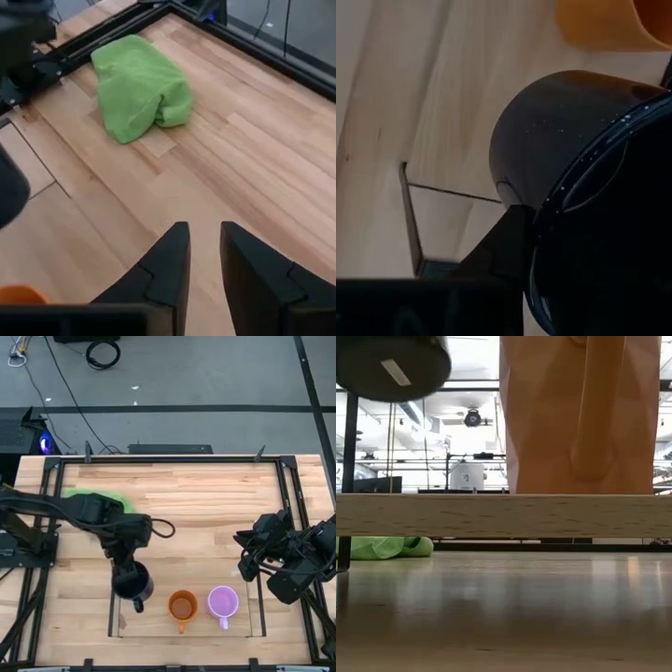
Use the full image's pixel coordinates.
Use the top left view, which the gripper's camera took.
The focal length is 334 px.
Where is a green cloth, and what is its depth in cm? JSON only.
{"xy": [139, 88], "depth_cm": 59.1}
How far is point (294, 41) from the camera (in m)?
2.100
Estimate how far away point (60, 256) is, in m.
0.426
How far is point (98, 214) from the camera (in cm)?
50.4
